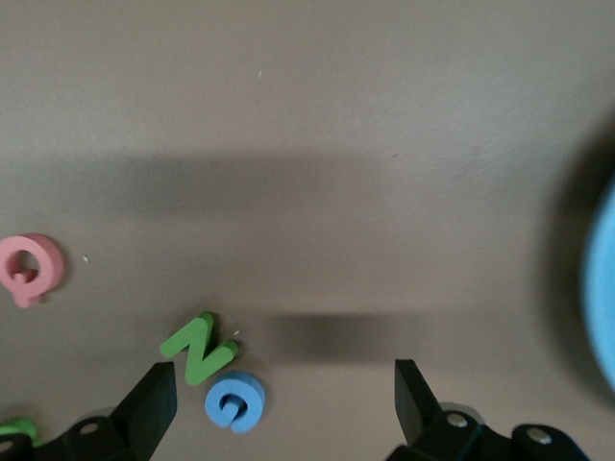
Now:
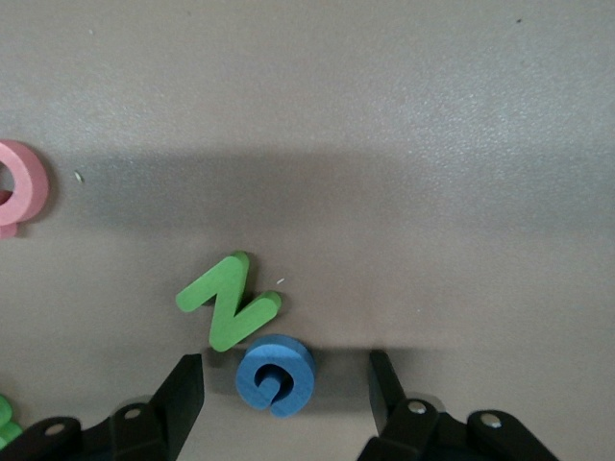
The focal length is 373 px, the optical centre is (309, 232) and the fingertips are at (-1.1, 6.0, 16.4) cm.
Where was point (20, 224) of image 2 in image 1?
[43, 294]
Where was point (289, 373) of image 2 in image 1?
[244, 400]
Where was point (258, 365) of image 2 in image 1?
[221, 394]
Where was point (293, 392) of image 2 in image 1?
[247, 413]
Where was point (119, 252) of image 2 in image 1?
[117, 312]
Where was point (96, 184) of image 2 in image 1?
[100, 263]
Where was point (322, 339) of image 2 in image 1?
[269, 373]
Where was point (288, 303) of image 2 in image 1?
[243, 348]
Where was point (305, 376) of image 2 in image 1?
[256, 401]
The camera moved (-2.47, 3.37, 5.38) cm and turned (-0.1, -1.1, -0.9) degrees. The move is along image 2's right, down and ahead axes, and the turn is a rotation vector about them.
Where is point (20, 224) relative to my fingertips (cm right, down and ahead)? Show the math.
In image 1: (43, 294)
Lens distortion: small
With the camera's turn undone = (43, 294) rotated by (0.1, 1.1, 0.9) degrees = (53, 288)
Parallax in y = 288 - 224 = 64 px
Pixels from centre = 288 - 232 = 56 px
Depth = (focal length · move down - pixels from centre · move ahead) / parallax = (373 · 3.37 - 56 · 5.38) / 64 = (1257.01 - 301.28) / 64 = 955.73 / 64 = 14.9 cm
Right of the camera ≈ -11.7 cm
Down from the camera ≈ -0.3 cm
From the fingertips = (right, down, depth) - fingertips = (-11.7, -0.3, 14.9) - (-1.1, 6.0, 16.4) = (-10.6, -6.3, -1.5) cm
Would closing now pinch that exact spot? no
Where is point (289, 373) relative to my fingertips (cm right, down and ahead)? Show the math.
In image 1: (244, 400)
Lens distortion: small
With the camera's turn undone = (244, 400) rotated by (0.1, 1.1, 0.9) degrees = (249, 398)
Parallax in x = 249 - 289 = -40 px
Pixels from centre = 249 - 309 = -60 px
Depth = (focal length · move right - pixels from centre · move ahead) / parallax = (373 · (-2.47) - (-60) · 5.38) / (-40) = (-921.31 - (-322.8)) / (-40) = -598.51 / (-40) = 15.0 cm
Right of the camera = (x - centre x) · depth / focal length = (289 - 309) · 15.0 / 373 = -0.8 cm
Down from the camera = (y - centre y) · depth / focal length = (373 - 232) · 15.0 / 373 = 5.7 cm
From the fingertips = (right, down, depth) - fingertips = (-0.8, 5.7, 15.0) - (-1.1, 6.0, 16.4) = (0.3, -0.3, -1.4) cm
Would closing now pinch that exact spot? yes
